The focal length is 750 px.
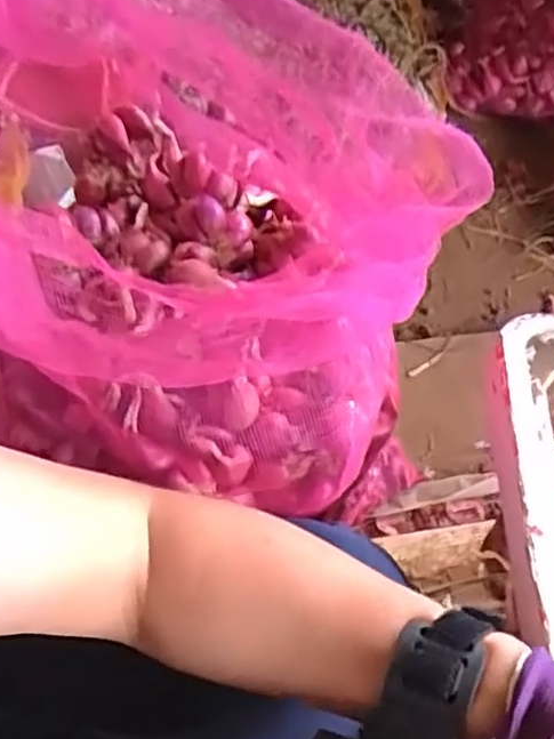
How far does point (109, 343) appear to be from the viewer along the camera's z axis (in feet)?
1.410

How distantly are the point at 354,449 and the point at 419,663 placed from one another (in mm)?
198

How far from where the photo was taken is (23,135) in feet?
3.204

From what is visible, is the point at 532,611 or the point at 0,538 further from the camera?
the point at 532,611

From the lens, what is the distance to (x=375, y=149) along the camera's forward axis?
1.428ft

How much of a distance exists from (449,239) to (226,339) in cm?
81.2

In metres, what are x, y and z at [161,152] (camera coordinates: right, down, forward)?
(-0.078, -0.145, 0.559)

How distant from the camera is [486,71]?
1210 millimetres

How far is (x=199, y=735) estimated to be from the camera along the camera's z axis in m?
0.330

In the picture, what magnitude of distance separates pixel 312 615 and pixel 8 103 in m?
0.861

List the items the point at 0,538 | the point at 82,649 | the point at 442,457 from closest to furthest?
the point at 0,538 → the point at 82,649 → the point at 442,457

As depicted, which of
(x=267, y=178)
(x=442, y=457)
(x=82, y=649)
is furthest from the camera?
(x=442, y=457)

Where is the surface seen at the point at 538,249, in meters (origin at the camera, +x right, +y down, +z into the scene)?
(0.382, -0.164, 1.096)

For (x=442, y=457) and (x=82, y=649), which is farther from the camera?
(x=442, y=457)

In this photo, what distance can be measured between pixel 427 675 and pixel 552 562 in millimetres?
147

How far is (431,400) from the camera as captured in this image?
3.117 feet

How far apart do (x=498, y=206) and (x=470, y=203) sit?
80.3cm

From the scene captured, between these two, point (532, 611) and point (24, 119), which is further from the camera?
point (24, 119)

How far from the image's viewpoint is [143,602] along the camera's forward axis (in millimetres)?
334

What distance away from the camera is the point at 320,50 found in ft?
1.636

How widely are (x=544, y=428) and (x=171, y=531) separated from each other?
9.34 inches

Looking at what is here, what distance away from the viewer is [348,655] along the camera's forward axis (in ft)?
0.981

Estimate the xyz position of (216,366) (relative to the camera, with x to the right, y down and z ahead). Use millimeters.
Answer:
(-31, 2, 409)
